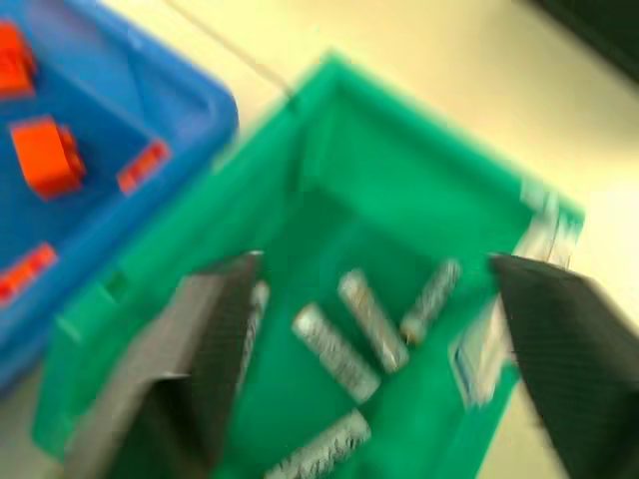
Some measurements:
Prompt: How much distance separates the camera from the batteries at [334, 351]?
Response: 195 mm.

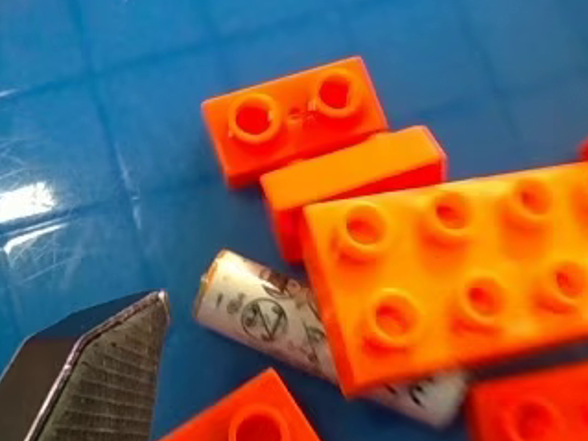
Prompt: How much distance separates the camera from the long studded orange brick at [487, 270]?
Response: 118 mm.

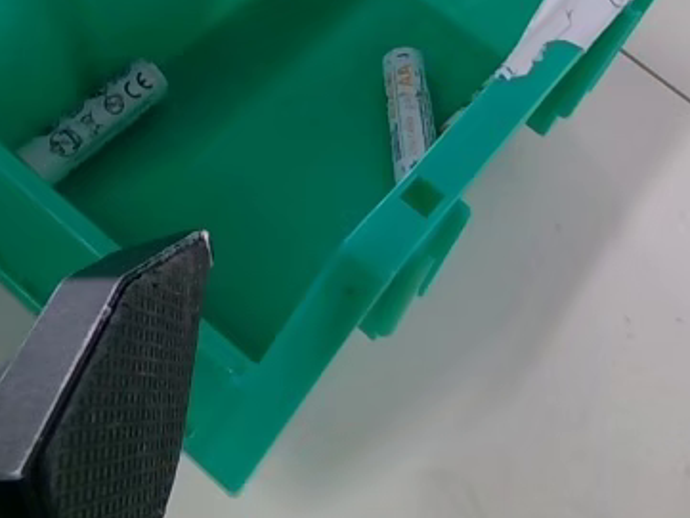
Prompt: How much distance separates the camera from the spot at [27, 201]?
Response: 161 mm.

